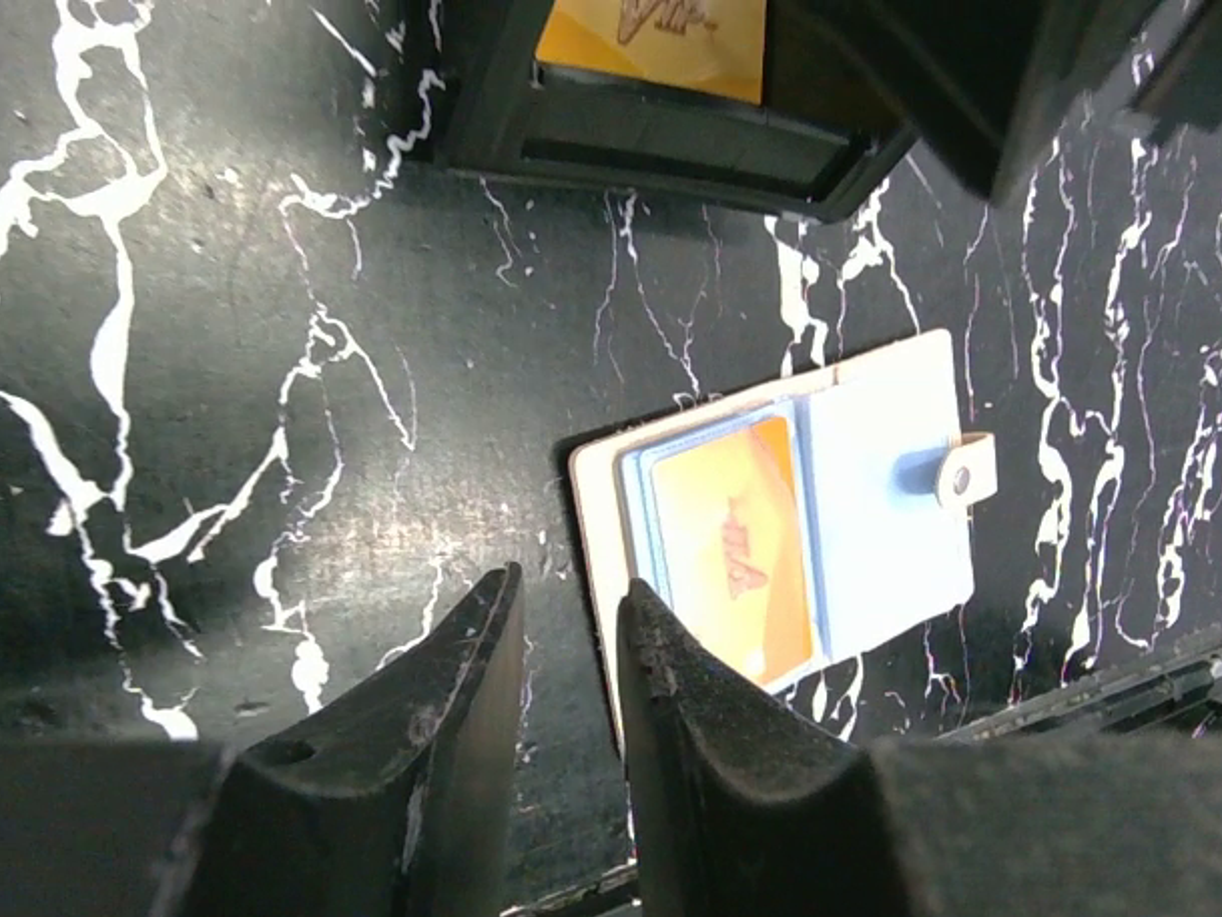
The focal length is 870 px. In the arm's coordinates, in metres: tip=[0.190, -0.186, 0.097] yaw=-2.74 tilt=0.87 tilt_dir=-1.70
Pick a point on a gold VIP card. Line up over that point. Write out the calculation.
Gold VIP card: at (685, 45)
Spot straight below the gripper: (398, 514)
Error right in the picture: about 0.081 m
Error up in the picture: about 0.123 m
Picture right, in the arm's axes = (cos(yaw), sin(yaw)) = (cos(-2.74), sin(-2.74)) = (-0.920, -0.391)
Picture up, in the arm's axes = (-sin(yaw), cos(yaw)) = (0.391, -0.920)
Move = error right * picture right + error up * picture up = 0.081 * (-0.920, -0.391) + 0.123 * (0.391, -0.920) = (-0.026, -0.145) m
Target = tip + move = (0.190, -0.186) + (-0.026, -0.145) = (0.164, -0.331) m
Length of the move = sqrt((-0.026)^2 + (-0.145)^2) = 0.147 m
Lined up before moving (within 0.02 m)? 0.147 >= 0.02, so no
